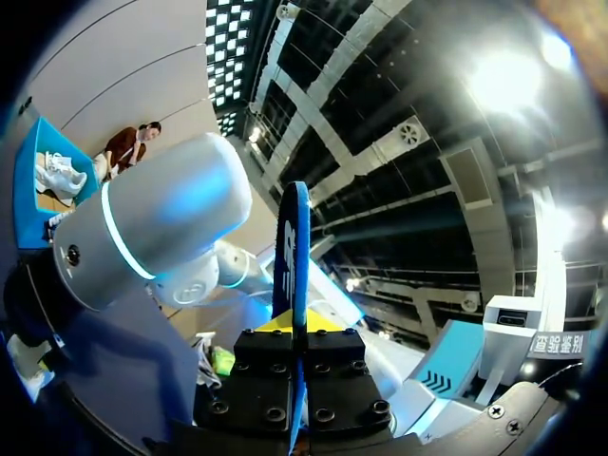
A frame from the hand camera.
Find the distance between the point at <427, 380> and the camera. (in feet) Number only.
4.1
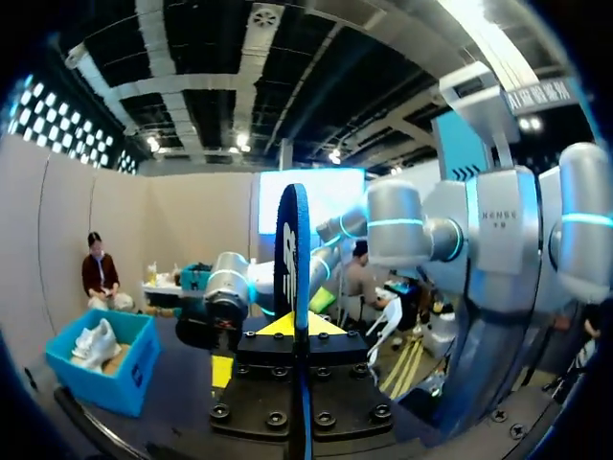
Find the distance between the point at <347, 188> and the camera. (in feet) Number only.
5.9
